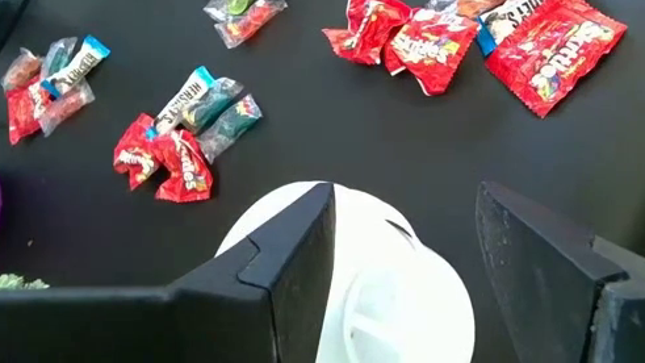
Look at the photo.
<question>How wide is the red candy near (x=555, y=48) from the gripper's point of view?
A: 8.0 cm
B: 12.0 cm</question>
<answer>A</answer>
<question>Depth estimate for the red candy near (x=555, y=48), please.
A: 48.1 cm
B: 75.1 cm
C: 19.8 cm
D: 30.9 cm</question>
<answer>D</answer>
